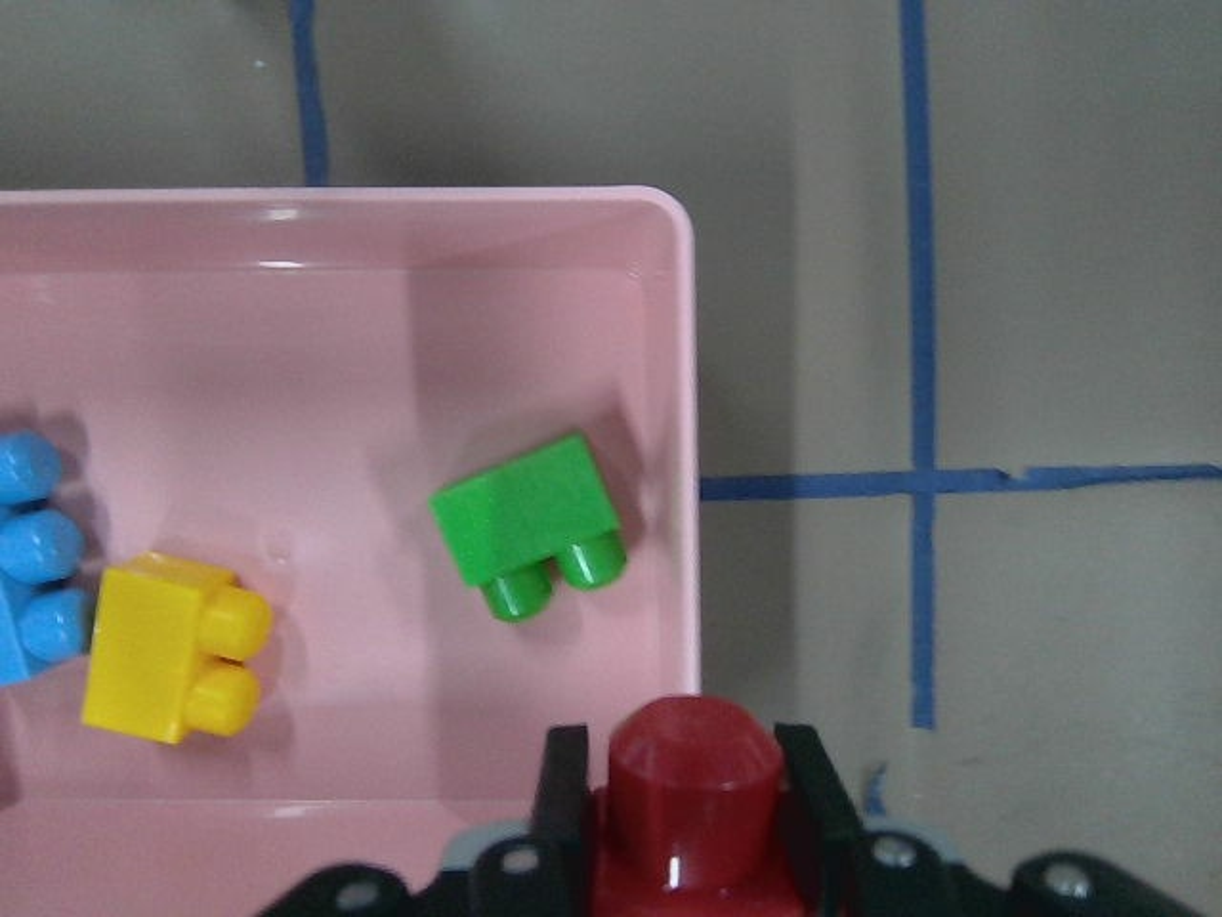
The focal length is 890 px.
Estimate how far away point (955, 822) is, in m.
0.377
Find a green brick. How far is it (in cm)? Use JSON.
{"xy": [531, 511], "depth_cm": 33.0}
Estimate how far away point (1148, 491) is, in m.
0.364
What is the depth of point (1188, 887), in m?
0.380
